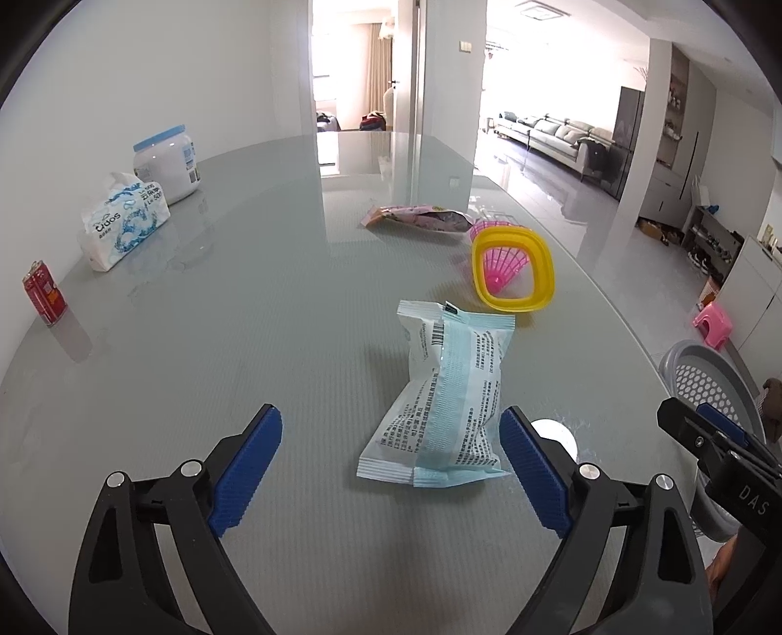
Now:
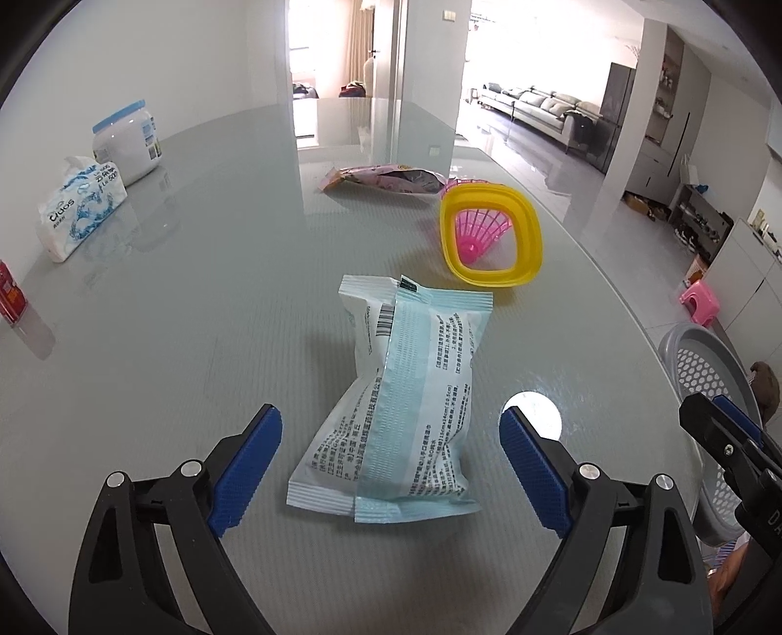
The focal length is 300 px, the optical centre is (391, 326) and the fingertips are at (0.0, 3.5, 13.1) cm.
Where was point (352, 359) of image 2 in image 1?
[403, 366]
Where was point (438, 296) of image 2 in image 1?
[474, 318]
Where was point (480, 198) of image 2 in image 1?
[503, 238]
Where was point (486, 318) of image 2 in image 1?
[510, 335]
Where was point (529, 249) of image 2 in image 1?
[543, 281]
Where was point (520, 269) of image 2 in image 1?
[536, 297]
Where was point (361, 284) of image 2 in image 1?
[415, 308]
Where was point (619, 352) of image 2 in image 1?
[620, 366]
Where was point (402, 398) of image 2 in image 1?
[453, 388]
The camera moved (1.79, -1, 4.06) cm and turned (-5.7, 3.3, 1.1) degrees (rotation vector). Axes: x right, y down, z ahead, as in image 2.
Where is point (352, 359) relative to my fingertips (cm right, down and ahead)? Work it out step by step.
Same point in image 1: (403, 366)
Lens distortion: small
With the camera's turn undone = (403, 366) rotated by (5.7, -3.3, -1.1) degrees = (386, 336)
Shift in x = 386 - 352 = 34 px
Pixels from centre = 386 - 391 = -5 px
Depth = (focal length × move right - pixels from centre × move ahead) / shift = (300 × 1.79 - (-5) × 4.06) / 34 = (537 - (-20.3)) / 34 = 557.3 / 34 = 16.4 cm
Right of the camera = (x - centre x) × depth / focal length = (352 - 391) × 16.4 / 300 = -2.1 cm
Down from the camera = (y - centre y) × depth / focal length = (359 - 326) × 16.4 / 300 = 1.8 cm
From the fingertips = (right, down, depth) - fingertips = (-2.1, 1.8, 16.4) - (0.0, 3.5, 13.1) = (-2.1, -1.7, 3.3) cm
If I closed now, would that point be between the fingertips? no
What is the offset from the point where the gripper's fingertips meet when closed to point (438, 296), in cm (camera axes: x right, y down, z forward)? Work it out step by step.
Same point in image 1: (474, 318)
Lens distortion: too large to triangulate
Estimated depth ≈ 14.4 cm
Right of the camera = (x - centre x) × depth / focal length = (438 - 391) × 14.4 / 300 = 2.3 cm
Down from the camera = (y - centre y) × depth / focal length = (296 - 326) × 14.4 / 300 = -1.4 cm
From the fingertips = (right, down, depth) - fingertips = (2.3, -1.4, 14.4) - (0.0, 3.5, 13.1) = (2.3, -4.9, 1.3) cm
If I closed now, would that point be between the fingertips? no
